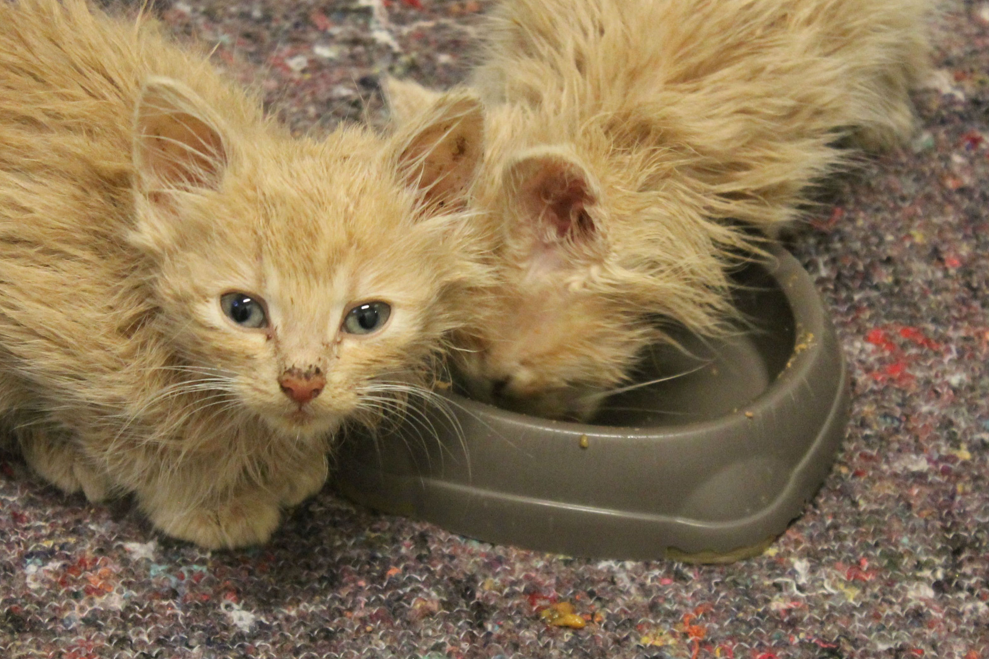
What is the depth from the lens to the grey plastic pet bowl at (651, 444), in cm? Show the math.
Edge pixels: (337, 489), (813, 282)
Physical size parallel to the image plane ≈ 12.7 cm
Apparent size = √((813 − 337)² + (489 − 282)²) = 519 px
Focal length ≈ 3680 px
Distance = focal length × physical size ÷ apparent size = 3680 × 12.7 ÷ 519 = 90.1 cm
